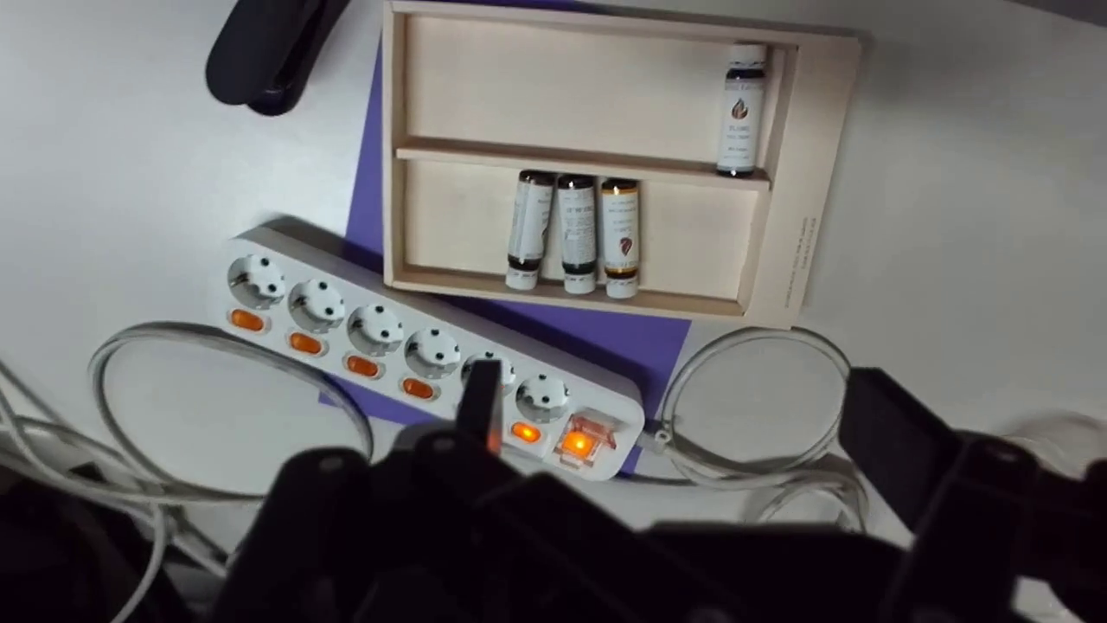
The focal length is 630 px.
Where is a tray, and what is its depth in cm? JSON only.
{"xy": [818, 165], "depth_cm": 41.1}
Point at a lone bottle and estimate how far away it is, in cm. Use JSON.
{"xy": [740, 122], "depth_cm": 40.7}
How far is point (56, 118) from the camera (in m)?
0.42
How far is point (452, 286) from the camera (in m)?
0.43
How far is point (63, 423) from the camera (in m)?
0.51
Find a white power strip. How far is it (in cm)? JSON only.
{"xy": [373, 334], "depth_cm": 45.3}
